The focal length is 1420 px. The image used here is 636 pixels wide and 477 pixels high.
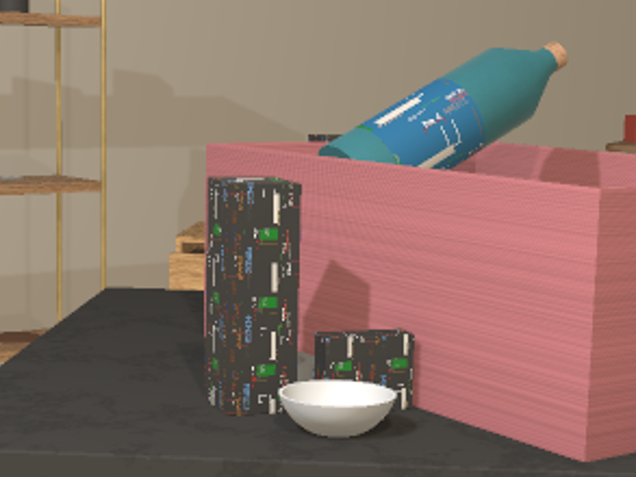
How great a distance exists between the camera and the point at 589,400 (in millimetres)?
1126

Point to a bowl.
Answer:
(337, 417)

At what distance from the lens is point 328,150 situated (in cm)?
142.2

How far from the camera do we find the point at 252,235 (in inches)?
48.88

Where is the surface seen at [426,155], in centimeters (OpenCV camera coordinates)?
(10.9, -8.4, 142.9)

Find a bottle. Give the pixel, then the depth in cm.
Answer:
[454, 111], 144.9 cm

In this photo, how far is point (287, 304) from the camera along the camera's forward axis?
1261 mm

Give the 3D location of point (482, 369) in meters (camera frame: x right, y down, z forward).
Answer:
(0.143, 0.114, 1.228)

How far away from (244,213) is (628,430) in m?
0.374

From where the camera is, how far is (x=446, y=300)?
126.4cm

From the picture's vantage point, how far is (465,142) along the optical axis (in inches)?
57.36

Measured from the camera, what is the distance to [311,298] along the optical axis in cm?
143.7

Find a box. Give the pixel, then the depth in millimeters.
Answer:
[252,293], 1248 millimeters

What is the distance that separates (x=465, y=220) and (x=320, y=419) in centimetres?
21.9

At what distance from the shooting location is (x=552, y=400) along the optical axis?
1.159m

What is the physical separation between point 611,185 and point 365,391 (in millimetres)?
518
